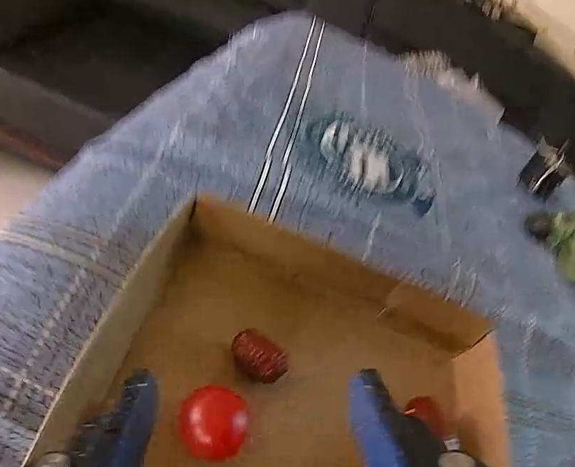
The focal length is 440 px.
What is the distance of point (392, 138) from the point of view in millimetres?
459

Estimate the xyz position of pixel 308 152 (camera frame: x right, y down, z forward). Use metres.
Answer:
(0.018, -0.069, 0.370)

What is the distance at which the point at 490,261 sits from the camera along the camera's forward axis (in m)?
0.376

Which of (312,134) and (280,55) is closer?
(312,134)

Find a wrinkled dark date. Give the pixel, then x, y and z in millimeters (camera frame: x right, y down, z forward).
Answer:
(259, 355), at (-13, 58, 202)

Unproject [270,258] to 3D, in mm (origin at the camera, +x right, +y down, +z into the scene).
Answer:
(-10, 15, 254)

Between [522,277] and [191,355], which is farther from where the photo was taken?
[522,277]

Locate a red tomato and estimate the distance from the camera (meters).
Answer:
(213, 422), 0.158 meters

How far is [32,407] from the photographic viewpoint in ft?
0.497

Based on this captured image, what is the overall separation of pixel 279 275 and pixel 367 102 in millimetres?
319

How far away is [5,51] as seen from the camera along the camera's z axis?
914 mm

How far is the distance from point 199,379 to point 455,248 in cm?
26.3

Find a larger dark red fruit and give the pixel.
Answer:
(427, 415)

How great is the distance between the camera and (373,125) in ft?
1.513

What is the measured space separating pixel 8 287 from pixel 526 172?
603mm

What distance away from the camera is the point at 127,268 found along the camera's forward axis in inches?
8.62

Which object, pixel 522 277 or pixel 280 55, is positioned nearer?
pixel 522 277

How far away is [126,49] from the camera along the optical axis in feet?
3.575

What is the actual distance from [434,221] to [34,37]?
1.172 metres

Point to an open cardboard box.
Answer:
(130, 298)

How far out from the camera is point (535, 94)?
47.35 inches

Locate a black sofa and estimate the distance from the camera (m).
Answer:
(187, 1), 1.193 m
